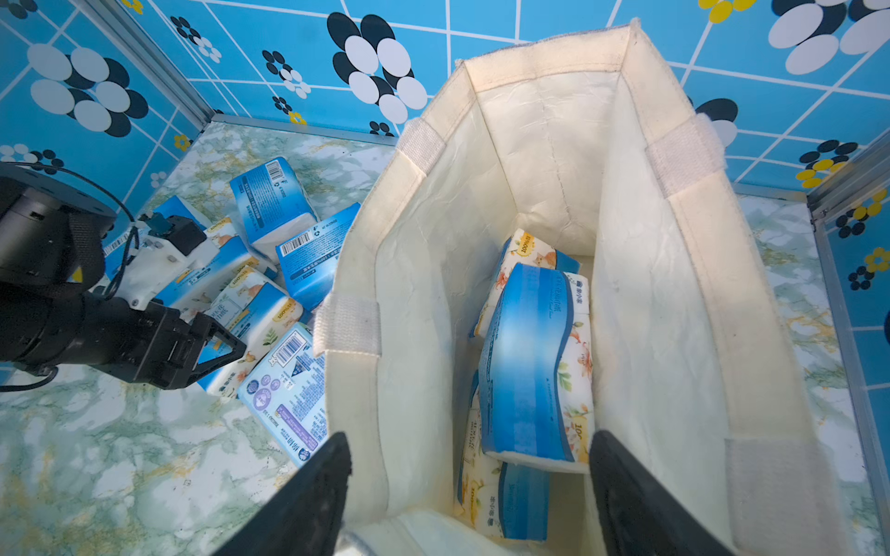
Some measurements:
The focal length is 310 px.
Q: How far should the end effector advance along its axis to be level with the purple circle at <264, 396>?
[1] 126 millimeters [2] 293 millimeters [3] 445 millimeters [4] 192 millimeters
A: [4]
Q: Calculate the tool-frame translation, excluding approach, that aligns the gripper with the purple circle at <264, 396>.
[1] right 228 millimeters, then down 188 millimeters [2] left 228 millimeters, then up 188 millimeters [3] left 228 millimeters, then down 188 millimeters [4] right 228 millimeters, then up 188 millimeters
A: [3]
